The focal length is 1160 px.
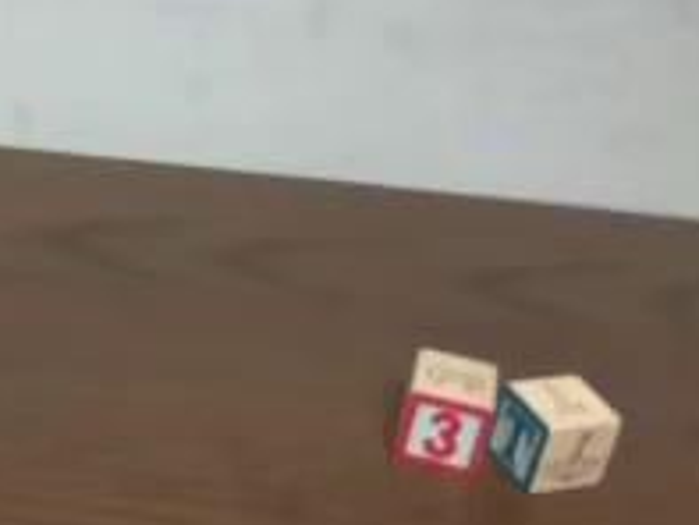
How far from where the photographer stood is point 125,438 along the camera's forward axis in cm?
39.6

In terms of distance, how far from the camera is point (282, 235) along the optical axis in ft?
1.835

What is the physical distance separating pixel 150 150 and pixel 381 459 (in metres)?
0.245

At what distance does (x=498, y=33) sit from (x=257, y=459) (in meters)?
0.279

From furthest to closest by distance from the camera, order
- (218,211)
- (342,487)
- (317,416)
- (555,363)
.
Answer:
(218,211) > (555,363) > (317,416) > (342,487)

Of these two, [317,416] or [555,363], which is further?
[555,363]

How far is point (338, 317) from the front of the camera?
503 mm

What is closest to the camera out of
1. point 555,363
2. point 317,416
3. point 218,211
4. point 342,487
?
point 342,487

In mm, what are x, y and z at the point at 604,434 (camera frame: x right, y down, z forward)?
(86, 60, 413)

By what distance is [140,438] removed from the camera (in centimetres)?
39.8

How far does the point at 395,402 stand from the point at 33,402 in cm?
13.9

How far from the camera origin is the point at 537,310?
1.773ft

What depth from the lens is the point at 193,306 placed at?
1.593ft

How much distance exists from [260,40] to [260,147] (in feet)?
0.184

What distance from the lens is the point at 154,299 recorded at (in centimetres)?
48.6

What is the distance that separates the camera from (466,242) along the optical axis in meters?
0.593

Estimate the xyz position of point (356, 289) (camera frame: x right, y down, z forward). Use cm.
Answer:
(0.1, 1.2, 52.6)

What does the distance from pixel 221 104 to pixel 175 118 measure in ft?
0.080

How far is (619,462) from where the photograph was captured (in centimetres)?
44.4

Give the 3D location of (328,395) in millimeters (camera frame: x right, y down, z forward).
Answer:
(-10, 52, 447)

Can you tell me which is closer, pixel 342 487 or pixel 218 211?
pixel 342 487

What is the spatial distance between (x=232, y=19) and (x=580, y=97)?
7.11 inches

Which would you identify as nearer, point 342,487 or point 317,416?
point 342,487
